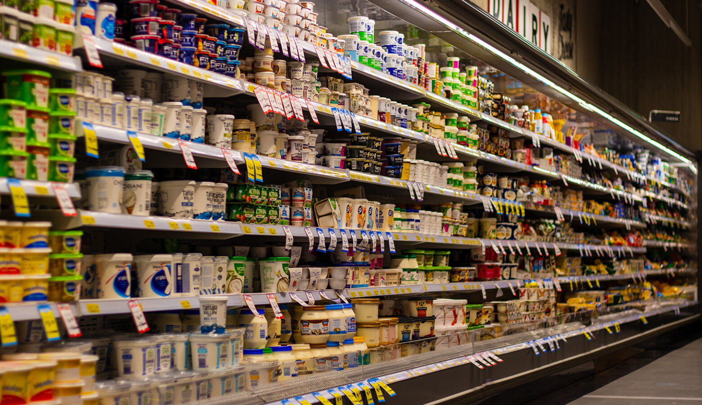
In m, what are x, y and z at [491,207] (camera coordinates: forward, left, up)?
(5.63, -1.09, -0.04)

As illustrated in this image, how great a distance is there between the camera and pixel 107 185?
8.27ft

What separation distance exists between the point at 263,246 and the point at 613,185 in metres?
6.31

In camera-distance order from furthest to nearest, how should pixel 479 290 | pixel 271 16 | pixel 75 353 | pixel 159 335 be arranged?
1. pixel 479 290
2. pixel 271 16
3. pixel 159 335
4. pixel 75 353

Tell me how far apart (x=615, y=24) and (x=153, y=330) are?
24.1 ft

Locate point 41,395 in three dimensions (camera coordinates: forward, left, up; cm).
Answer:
(211, 90, -56)

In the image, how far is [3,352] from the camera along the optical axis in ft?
7.21

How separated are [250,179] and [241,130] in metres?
0.23

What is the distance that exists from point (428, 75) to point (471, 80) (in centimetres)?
58

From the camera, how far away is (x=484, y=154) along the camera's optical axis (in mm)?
5543

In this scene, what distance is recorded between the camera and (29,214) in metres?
2.14

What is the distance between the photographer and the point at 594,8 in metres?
7.86

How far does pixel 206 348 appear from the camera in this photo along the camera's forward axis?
8.79ft

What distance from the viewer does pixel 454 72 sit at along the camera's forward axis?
5.21 m

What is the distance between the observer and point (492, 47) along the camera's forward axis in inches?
204

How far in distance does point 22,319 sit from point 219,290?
99cm

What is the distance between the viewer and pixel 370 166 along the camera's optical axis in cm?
415

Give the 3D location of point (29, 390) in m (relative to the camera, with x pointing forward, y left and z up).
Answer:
(2.08, 0.92, -0.54)

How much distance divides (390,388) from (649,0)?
5481 mm

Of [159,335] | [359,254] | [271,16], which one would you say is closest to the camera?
[159,335]

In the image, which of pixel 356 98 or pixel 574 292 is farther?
pixel 574 292

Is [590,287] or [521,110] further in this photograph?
[590,287]

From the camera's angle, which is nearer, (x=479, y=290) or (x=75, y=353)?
(x=75, y=353)
